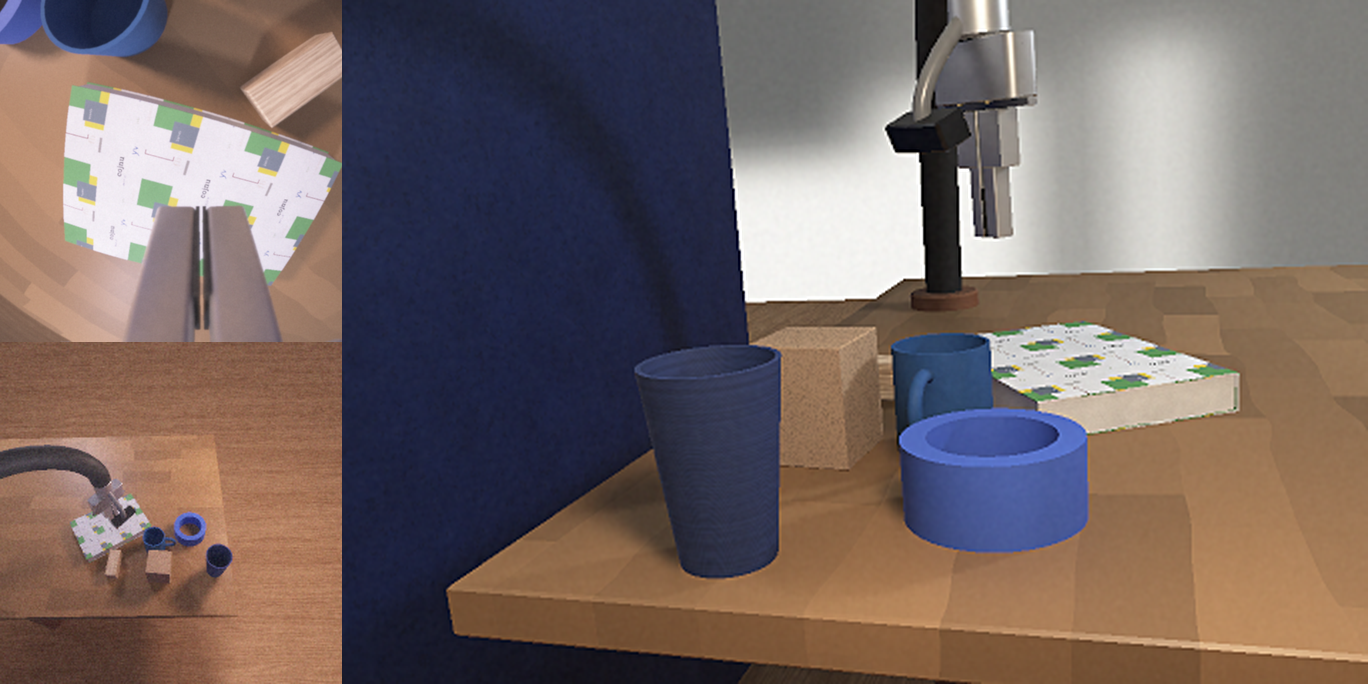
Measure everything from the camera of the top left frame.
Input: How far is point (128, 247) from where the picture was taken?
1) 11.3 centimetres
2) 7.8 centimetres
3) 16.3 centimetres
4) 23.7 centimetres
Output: 4) 23.7 centimetres
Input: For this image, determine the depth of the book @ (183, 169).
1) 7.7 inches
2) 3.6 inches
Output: 1) 7.7 inches
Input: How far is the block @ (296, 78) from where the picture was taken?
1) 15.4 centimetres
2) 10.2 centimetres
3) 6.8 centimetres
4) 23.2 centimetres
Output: 1) 15.4 centimetres
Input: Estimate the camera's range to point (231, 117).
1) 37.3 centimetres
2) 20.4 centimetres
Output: 2) 20.4 centimetres
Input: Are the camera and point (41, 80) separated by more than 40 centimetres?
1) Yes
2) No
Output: 2) No
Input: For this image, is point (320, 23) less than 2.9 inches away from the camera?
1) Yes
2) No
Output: 2) No
